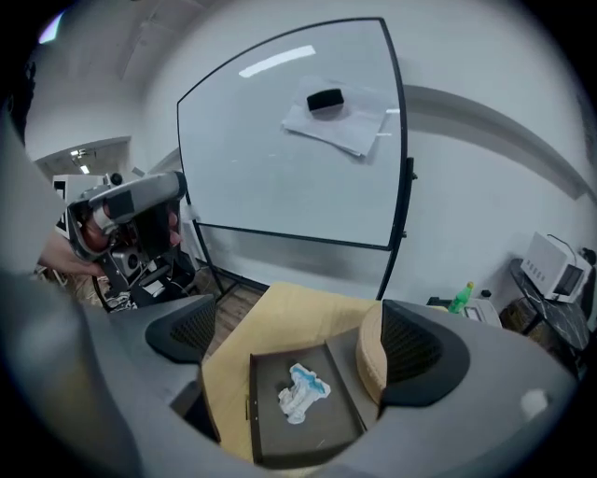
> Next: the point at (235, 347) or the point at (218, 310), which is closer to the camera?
The point at (235, 347)
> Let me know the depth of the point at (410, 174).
0.354 m
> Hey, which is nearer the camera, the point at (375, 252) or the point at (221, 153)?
The point at (221, 153)
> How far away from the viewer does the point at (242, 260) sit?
1.393 m
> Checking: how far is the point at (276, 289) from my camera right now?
0.485 m
